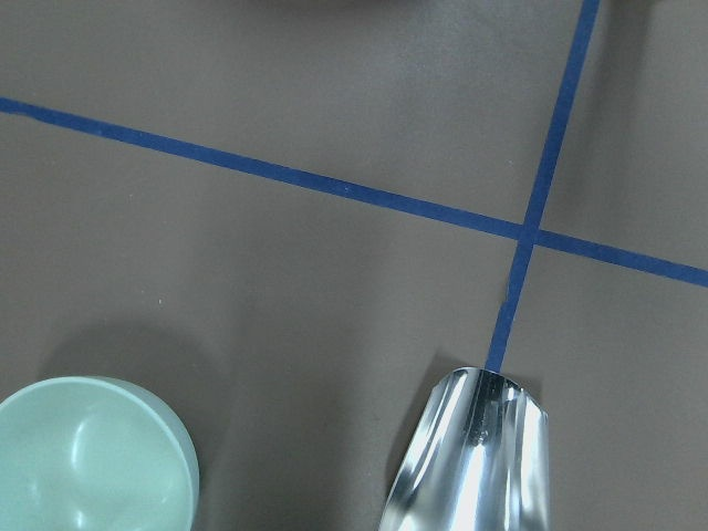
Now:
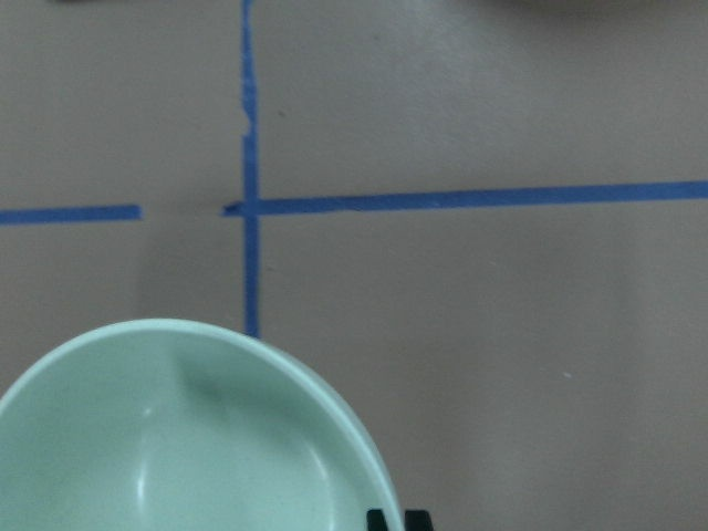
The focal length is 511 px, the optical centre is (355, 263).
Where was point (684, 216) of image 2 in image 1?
[272, 195]
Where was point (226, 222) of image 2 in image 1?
out of view
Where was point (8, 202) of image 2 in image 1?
out of view
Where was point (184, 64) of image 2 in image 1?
out of view
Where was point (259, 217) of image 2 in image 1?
out of view
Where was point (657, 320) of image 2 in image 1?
[225, 273]
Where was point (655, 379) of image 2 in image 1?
[209, 320]
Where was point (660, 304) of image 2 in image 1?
[232, 262]
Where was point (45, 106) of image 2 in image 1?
out of view
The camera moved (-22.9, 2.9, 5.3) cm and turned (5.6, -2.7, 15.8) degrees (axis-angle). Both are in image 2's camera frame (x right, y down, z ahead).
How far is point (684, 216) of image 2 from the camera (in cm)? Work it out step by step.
Same point in image 1: (272, 195)
Lens distortion: small
Corrected for the turn = (272, 195) rotated by (-5.6, 2.7, -15.8) degrees = (288, 267)
Shift in x = 288 − 684 = -396 px
Pixels from centre = 288 − 355 = -67 px
Depth = (focal length × move right − pixels from centre × move ahead) ÷ shift = (511 × (-22.9) − (-67) × 5.3) ÷ (-396) = (-11701.9 − (-355.1)) ÷ (-396) = -11346.8 ÷ (-396) = 28.7 cm
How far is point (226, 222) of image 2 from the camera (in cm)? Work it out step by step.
Same point in image 1: out of view, so can't triangulate
Estimated depth ≈ 31.9 cm
